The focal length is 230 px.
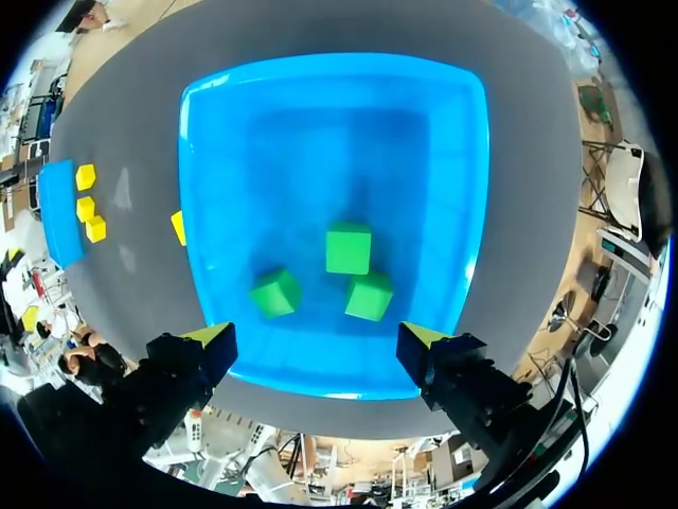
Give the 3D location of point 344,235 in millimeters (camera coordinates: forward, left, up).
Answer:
(144, -12, 7)

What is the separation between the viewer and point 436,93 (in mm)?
93

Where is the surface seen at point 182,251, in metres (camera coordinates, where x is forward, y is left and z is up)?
(0.213, 0.159, -0.005)

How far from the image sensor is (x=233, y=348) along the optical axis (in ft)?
0.319

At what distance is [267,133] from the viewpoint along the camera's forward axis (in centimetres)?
15.5

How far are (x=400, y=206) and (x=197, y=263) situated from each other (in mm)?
150

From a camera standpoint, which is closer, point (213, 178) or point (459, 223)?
point (459, 223)

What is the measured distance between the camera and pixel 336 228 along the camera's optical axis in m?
0.153

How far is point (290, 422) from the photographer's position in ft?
1.001

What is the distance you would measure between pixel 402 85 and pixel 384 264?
134mm

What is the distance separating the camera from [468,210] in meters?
0.098

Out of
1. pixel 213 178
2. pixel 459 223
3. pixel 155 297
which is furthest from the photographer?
pixel 155 297

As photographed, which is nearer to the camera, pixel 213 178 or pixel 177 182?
pixel 213 178

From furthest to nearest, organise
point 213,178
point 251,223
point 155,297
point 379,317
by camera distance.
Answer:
point 155,297 > point 251,223 > point 379,317 > point 213,178

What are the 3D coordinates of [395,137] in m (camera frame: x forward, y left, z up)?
(0.144, -0.051, 0.080)

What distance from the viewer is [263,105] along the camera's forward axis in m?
0.131

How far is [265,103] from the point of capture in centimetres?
12.7

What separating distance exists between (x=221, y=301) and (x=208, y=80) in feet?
0.501

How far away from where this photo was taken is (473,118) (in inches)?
3.11

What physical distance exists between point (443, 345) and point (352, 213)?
0.120m

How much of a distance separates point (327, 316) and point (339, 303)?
0.063 ft

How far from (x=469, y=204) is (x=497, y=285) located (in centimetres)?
14.1

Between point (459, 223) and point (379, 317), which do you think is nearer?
point (459, 223)
